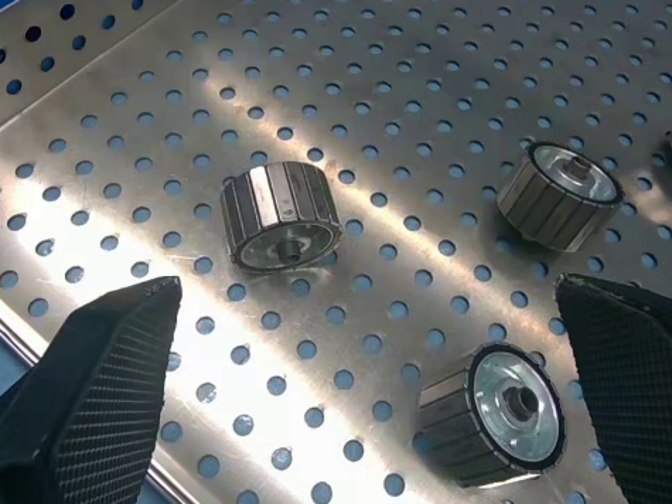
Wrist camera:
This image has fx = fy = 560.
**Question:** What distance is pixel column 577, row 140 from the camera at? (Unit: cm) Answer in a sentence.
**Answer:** From the lens, pixel column 577, row 140 is about 24.5 centimetres away.

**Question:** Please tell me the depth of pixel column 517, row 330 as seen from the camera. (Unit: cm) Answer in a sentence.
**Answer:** The depth of pixel column 517, row 330 is 20.1 centimetres.

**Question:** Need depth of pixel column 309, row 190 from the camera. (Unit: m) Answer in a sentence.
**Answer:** Pixel column 309, row 190 is at a depth of 0.177 metres.

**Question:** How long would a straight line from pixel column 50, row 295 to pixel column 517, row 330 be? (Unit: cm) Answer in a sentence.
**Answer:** The estimated distance from pixel column 517, row 330 to pixel column 50, row 295 is 16.0 centimetres.

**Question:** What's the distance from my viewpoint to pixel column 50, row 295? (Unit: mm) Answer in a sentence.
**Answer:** The estimated depth of pixel column 50, row 295 from the camera is 181 millimetres.

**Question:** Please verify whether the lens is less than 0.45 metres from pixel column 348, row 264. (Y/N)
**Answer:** Y.

